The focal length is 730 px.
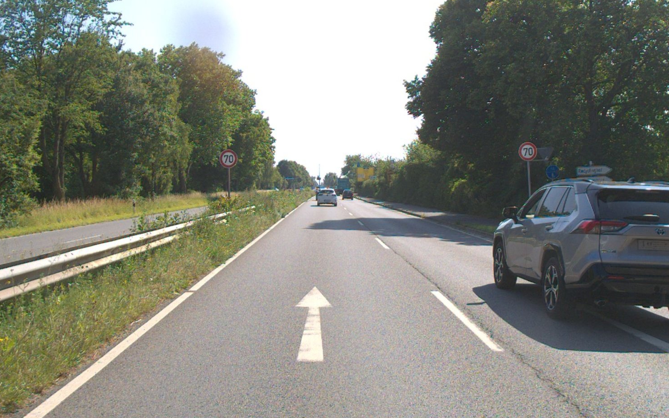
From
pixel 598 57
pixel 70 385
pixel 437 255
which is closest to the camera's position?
pixel 70 385

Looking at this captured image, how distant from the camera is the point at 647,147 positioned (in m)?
31.9

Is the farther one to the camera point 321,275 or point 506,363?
point 321,275

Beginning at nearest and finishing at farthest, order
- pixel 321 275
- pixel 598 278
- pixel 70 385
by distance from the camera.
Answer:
1. pixel 70 385
2. pixel 598 278
3. pixel 321 275

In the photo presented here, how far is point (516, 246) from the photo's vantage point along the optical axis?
11095mm

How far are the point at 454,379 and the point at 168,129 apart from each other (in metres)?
56.1

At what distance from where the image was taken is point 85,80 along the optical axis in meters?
41.5

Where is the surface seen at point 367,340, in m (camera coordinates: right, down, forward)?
(0.35, 1.31, 7.67)

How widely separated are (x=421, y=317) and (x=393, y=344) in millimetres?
1522

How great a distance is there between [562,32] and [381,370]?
29.9m

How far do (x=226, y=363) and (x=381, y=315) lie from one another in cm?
290

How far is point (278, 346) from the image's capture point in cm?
727

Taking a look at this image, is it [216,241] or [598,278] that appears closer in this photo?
[598,278]

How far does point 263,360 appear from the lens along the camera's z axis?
6.73 meters

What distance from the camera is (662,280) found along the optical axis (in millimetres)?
7195

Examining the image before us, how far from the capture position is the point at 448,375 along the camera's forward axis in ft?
20.3

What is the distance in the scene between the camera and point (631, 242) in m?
7.27

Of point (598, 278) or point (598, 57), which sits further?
point (598, 57)

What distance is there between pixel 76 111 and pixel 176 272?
3099 centimetres

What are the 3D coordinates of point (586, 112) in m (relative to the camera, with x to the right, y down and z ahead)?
(12.14, -4.43, 34.89)

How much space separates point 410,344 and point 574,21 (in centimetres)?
2732

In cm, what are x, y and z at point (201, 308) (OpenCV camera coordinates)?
(-173, 122, 951)

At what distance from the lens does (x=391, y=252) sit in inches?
701
